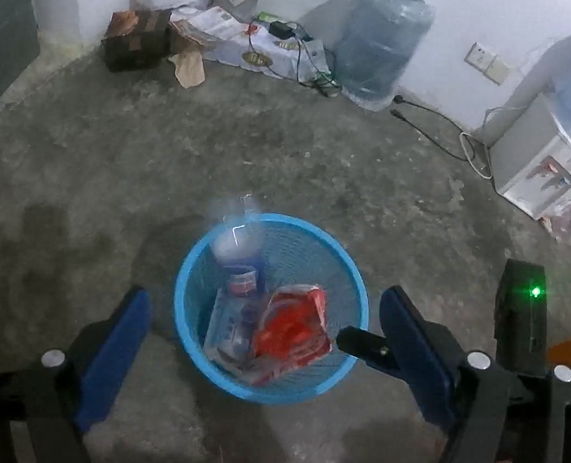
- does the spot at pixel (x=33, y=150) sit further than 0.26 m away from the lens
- yes
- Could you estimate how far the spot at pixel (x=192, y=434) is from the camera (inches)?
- The spot at pixel (x=192, y=434) sits about 19.3 in away.
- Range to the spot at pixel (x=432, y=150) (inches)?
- 40.0 in or so.
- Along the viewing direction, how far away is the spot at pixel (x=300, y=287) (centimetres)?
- I'd estimate 48.9 cm.
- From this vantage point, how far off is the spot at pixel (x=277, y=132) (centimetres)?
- Close to 83.8 cm.
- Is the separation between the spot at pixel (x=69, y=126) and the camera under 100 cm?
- yes
